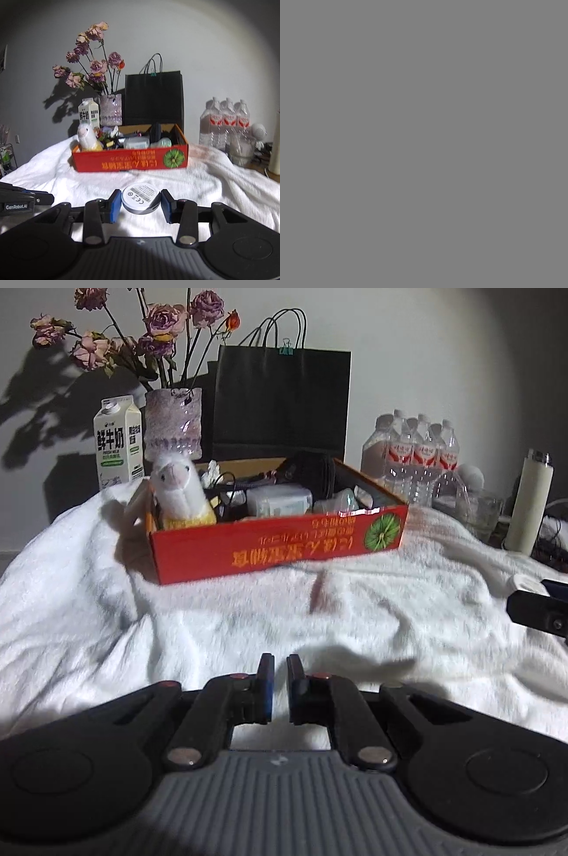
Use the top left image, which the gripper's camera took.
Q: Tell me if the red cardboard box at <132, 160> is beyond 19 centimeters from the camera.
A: yes
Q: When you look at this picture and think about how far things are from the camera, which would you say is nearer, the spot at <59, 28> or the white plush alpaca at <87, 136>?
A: The white plush alpaca at <87, 136> is closest.
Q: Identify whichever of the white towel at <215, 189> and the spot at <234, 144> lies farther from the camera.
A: the spot at <234, 144>
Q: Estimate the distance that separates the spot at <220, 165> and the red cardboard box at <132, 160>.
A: I'd say 22.1 centimeters.
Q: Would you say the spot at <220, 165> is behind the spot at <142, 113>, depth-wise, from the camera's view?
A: no
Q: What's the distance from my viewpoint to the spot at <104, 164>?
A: It's roughly 42.6 centimeters from the lens.
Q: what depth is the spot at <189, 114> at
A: Roughly 69.3 centimeters.
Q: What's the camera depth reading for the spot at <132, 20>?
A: Roughly 66.9 centimeters.
